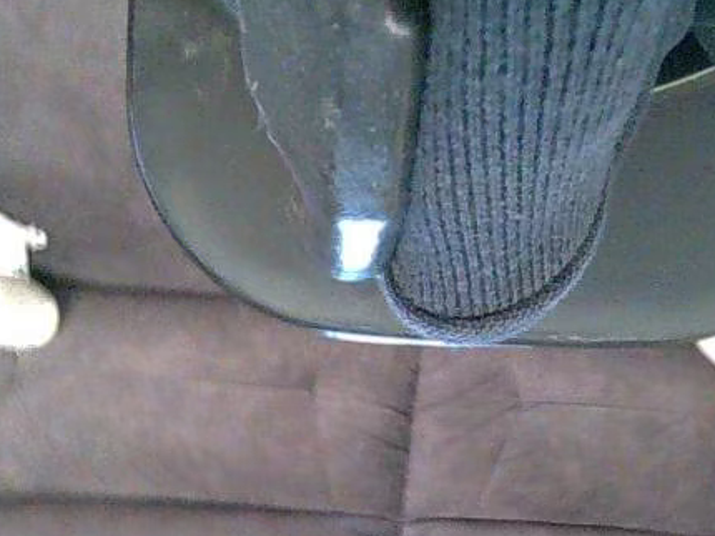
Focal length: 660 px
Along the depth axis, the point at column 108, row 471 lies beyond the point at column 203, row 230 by 470 mm.
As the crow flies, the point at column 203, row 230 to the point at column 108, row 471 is 579 mm.
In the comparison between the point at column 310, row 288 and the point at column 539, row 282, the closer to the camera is the point at column 539, row 282.
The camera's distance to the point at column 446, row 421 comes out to 754 mm.
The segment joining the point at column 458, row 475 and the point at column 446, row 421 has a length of 67 mm.
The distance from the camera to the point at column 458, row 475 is 759 mm.
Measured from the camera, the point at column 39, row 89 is 584 mm away.
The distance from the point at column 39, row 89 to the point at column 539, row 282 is 599 mm.
